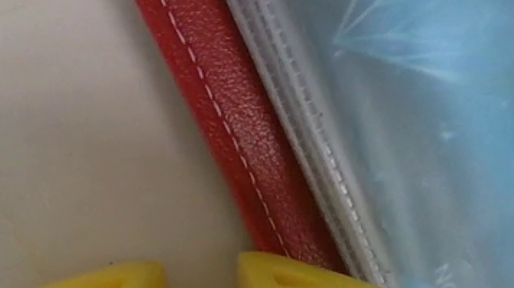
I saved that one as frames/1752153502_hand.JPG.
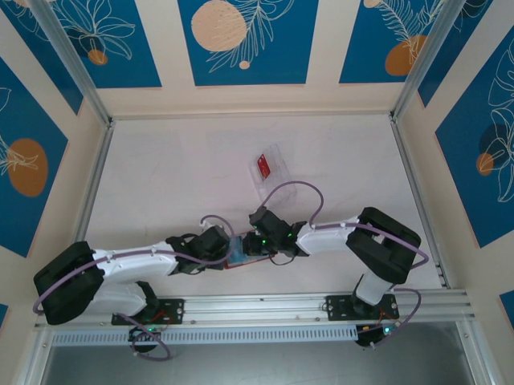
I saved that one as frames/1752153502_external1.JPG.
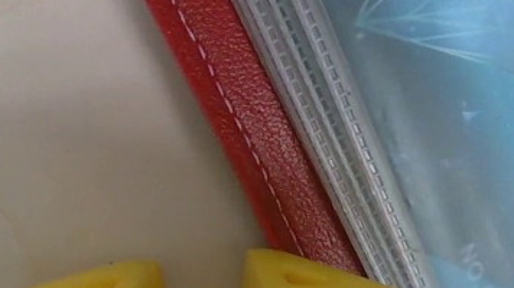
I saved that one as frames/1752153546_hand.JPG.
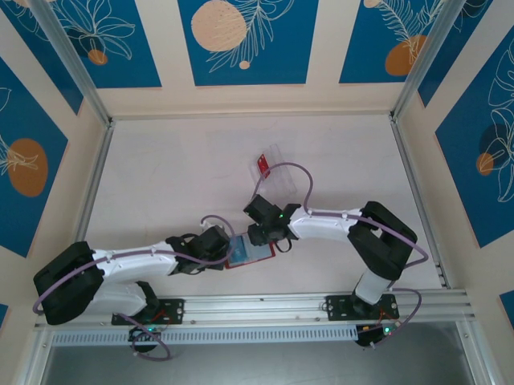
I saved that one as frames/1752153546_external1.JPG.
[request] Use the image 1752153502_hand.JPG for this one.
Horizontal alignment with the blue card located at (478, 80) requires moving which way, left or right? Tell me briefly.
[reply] Right for the blue card located at (478, 80).
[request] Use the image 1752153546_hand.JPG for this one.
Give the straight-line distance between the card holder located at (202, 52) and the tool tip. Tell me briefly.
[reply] Distance is 1.5 inches.
